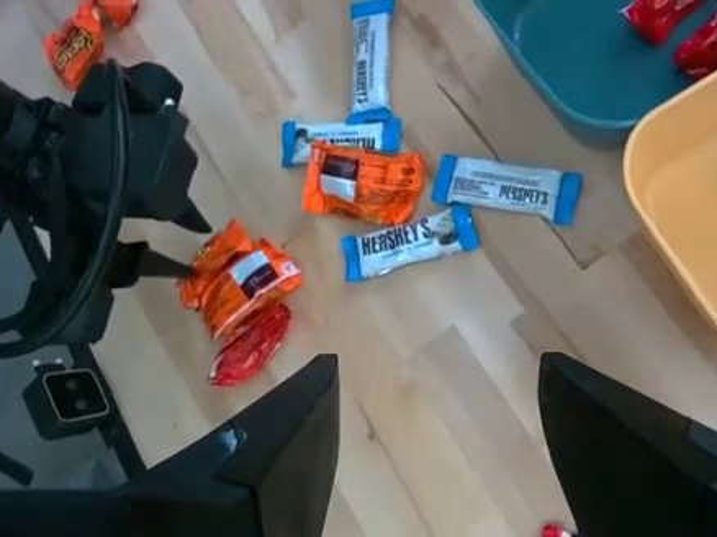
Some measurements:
What's the camera depth reading for the orange candy @ (364, 185)? Give it in mm. Return JSON.
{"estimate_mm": 369}
What's the camera depth reading for the teal bin? Give it in mm. Return JSON.
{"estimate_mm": 336}
How broad is the orange candy @ (364, 185)? Give it in mm. Return JSON.
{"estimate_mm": 47}
What is the length of the orange candy @ (364, 185) at its widest or tallest, whichever is longer? Give it in mm. Return JSON.
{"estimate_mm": 86}
I'm wondering how far the orange candy @ (364, 185) is from the teal bin @ (604, 76). Give it in mm. Return JSON.
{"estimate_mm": 171}
